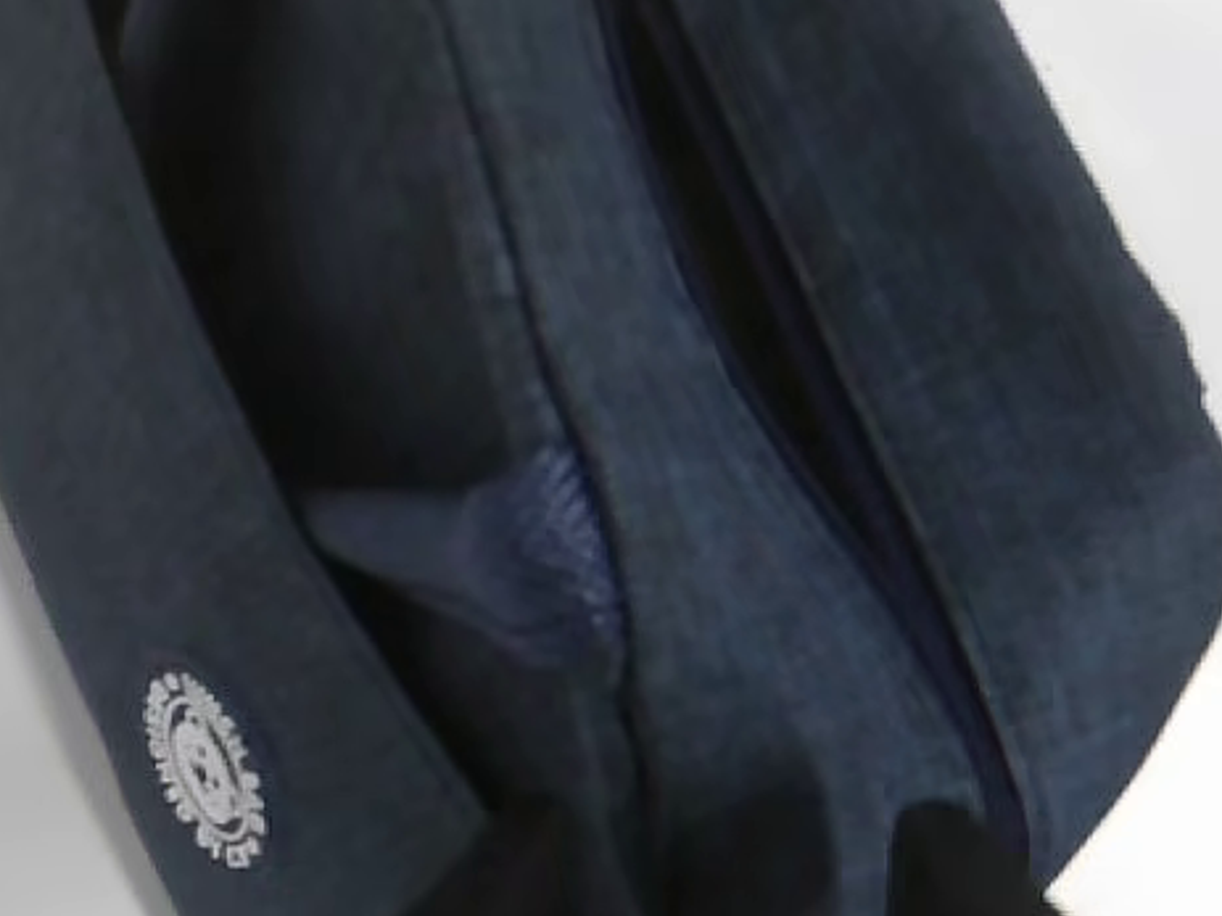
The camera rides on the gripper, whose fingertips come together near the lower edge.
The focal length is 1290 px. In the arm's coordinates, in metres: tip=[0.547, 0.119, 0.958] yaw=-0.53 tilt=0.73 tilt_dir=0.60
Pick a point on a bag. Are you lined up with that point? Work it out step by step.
Bag: at (613, 545)
Going straight down, the gripper lands at: (676, 900)
Offset right in the picture ≈ -0.013 m
Offset up in the picture ≈ 0.033 m
Picture right, in the arm's axes = (cos(yaw), sin(yaw)) = (cos(-0.53), sin(-0.53)) = (0.863, -0.506)
Picture up, in the arm's axes = (-sin(yaw), cos(yaw)) = (0.506, 0.863)
Move = offset right × picture right + offset up × picture up = -0.013 × (0.863, -0.506) + 0.033 × (0.506, 0.863) = (0.005, 0.035) m
Target = tip + move = (0.547, 0.119) + (0.005, 0.035) = (0.552, 0.154) m
Length of the move = √(0.005² + 0.035²) = 0.035 m
Lined up (within 0.02 m)? 0.035 ≥ 0.02, so no
